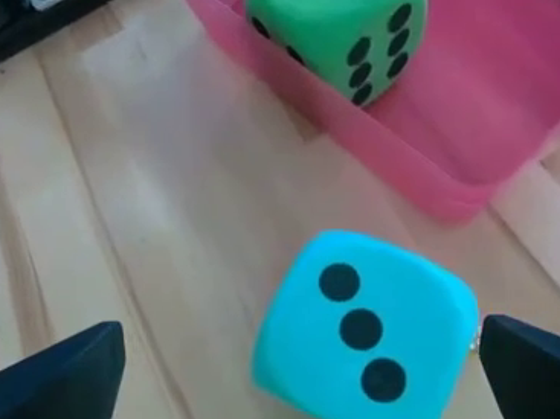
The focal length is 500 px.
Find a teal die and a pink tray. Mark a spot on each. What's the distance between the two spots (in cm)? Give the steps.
Teal die: pixel (373, 319), depth ≈ 20.2 cm
Pink tray: pixel (522, 49), depth ≈ 31.4 cm
Offset across the image ≈ 19.9 cm
Depth offset = 31.4 - 20.2 = 11.2 cm
Straight-line distance = √(offset across the image² + depth offset²) = √(19.9² + 11.2²) = 22.8 cm
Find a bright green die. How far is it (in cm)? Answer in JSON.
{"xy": [350, 34], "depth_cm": 25.5}
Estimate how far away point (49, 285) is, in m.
0.33
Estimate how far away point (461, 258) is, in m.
0.28
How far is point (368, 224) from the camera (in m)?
0.30
